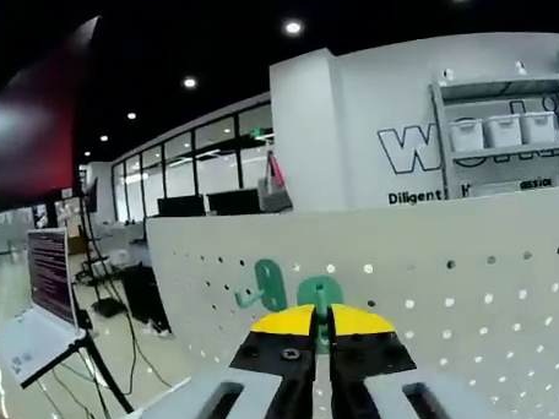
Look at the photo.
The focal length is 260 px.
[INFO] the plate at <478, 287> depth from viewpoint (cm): 12
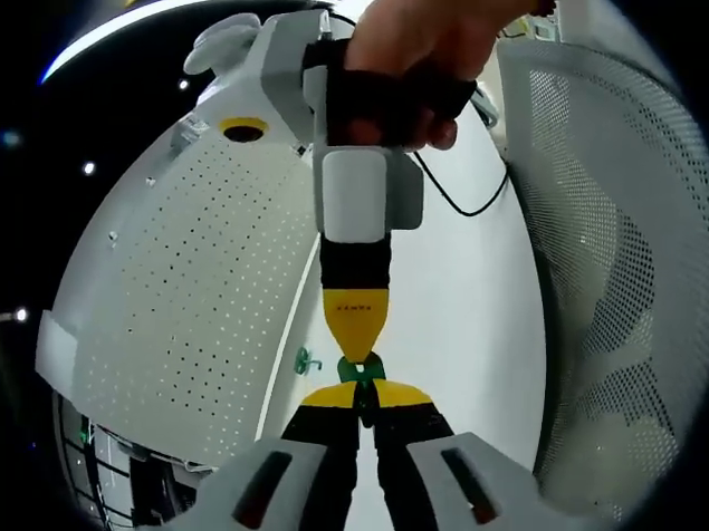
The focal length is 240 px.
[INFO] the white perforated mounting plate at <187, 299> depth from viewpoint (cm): 32
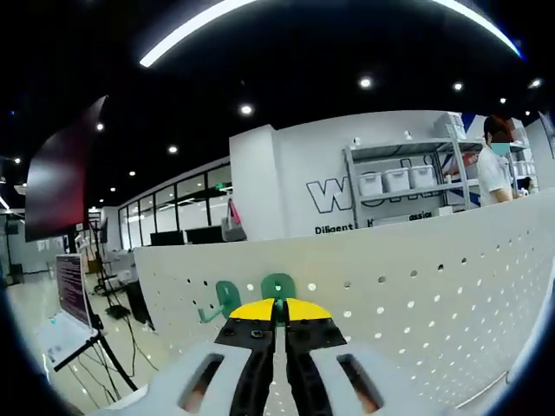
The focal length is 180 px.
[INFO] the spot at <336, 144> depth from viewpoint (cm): 240
